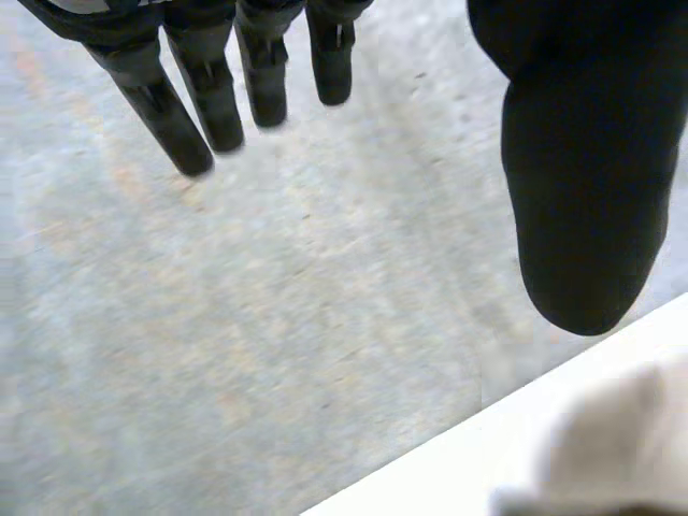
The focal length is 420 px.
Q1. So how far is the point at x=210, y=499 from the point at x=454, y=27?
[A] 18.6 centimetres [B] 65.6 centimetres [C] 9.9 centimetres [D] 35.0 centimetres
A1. [B]

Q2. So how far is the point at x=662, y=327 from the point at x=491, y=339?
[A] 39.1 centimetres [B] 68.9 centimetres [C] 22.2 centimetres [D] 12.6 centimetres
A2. [C]

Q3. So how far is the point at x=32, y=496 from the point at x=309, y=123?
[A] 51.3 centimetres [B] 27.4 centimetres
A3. [A]

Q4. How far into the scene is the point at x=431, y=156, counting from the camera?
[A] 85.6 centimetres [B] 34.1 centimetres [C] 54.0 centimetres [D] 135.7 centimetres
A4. [C]

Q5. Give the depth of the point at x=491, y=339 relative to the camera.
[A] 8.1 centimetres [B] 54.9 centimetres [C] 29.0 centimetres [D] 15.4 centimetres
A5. [B]

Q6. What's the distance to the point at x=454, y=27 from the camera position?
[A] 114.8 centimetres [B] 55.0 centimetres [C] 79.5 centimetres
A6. [B]

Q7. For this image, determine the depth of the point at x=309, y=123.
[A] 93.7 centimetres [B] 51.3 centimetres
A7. [B]

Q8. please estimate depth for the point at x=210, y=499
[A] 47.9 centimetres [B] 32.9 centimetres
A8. [A]

